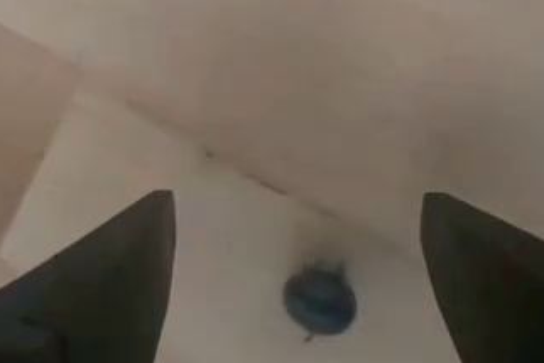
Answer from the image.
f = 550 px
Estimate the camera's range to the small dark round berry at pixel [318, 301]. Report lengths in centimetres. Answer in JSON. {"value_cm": 11.9}
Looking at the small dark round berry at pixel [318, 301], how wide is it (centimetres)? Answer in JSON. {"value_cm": 1.6}
